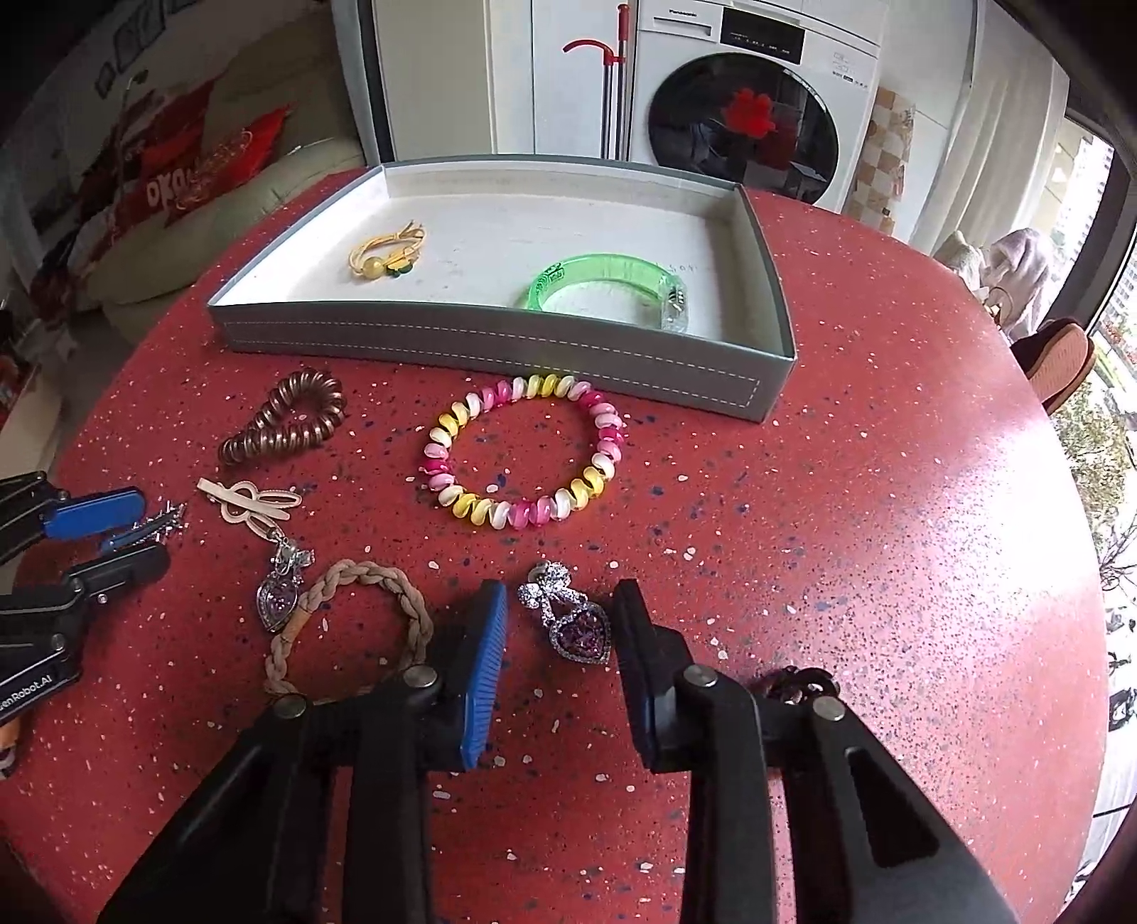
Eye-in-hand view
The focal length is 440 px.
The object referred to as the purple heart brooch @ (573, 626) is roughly 1.4 inches long.
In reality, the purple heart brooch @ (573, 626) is 0.6 inches wide.
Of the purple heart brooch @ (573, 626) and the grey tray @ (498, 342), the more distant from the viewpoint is the grey tray.
